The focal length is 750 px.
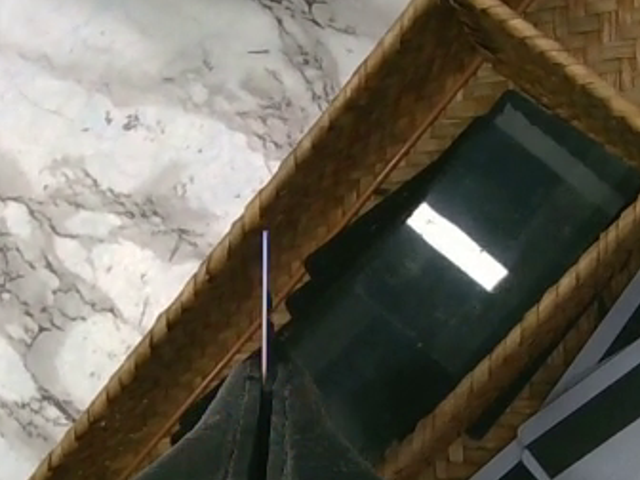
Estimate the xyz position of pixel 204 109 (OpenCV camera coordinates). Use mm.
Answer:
(-48, -54, 311)

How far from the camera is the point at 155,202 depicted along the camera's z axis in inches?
12.39

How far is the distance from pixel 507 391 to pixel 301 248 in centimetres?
8.6

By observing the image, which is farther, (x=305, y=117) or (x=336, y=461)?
(x=305, y=117)

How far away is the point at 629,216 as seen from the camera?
0.592 ft

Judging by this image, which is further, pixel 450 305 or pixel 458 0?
pixel 450 305

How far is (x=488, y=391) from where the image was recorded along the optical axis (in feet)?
0.69

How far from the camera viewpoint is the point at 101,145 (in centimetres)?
33.1

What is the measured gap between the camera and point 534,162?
0.25 m

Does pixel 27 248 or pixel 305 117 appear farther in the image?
pixel 27 248

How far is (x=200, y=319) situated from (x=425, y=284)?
0.250 ft

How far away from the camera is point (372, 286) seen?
0.856 feet

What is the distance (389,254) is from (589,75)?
9.5 centimetres

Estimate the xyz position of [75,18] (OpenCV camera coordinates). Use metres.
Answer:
(-0.113, -0.102, 0.347)

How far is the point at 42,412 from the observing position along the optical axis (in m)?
0.32

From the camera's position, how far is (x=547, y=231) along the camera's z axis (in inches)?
9.46

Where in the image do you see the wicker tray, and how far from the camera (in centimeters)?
[231, 271], 23.7 centimeters

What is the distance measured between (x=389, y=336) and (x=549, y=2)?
125 millimetres
